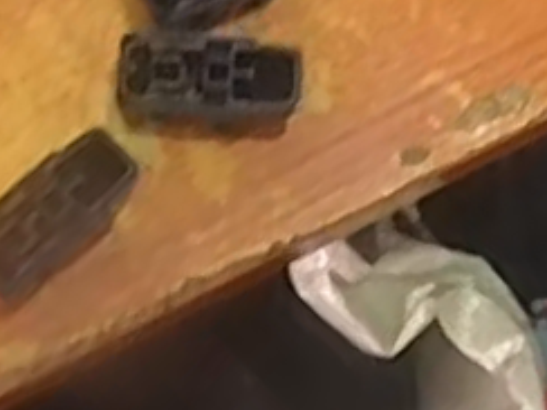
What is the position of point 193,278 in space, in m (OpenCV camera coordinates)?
(-0.022, 0.020, 0.358)

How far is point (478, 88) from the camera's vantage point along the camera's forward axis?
1.222 ft

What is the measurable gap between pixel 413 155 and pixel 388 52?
0.031 m

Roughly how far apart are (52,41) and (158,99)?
4.2 centimetres

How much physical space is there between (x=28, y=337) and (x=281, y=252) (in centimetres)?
7.2

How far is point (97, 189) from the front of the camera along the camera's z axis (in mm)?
343

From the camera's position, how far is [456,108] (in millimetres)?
371

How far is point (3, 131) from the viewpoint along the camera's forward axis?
36.7 centimetres

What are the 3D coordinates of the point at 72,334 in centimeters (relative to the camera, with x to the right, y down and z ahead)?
(-5.4, 3.5, 35.4)

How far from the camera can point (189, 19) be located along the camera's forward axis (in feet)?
1.178

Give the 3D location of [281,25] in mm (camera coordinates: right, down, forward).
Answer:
(2, -52, 378)

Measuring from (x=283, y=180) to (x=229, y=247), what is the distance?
0.95 inches

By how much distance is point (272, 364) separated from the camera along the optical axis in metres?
0.581

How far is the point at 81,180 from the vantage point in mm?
342

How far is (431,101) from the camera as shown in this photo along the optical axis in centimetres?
37.1

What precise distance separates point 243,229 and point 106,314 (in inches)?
1.71

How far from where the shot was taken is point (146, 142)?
36.7cm
